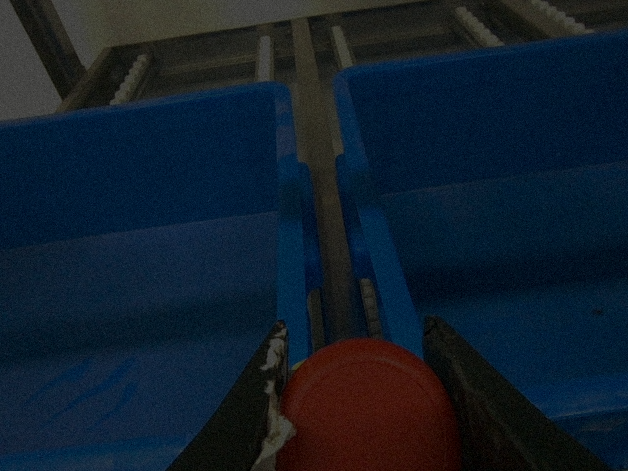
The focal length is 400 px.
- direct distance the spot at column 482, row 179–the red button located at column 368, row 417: 45.5 centimetres.
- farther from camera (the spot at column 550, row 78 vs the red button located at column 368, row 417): The spot at column 550, row 78.
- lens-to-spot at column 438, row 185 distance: 47.7 centimetres.
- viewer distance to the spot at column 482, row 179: 47.7 centimetres.
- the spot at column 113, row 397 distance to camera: 35.9 centimetres.
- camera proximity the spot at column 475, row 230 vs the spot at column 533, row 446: The spot at column 533, row 446.
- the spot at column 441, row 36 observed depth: 92.3 centimetres.
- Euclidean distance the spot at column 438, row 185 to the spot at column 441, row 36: 62.8 centimetres.
